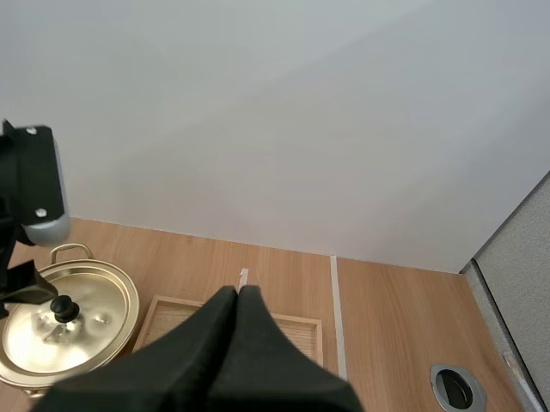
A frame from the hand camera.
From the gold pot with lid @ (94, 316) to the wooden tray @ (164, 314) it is 105 millimeters.
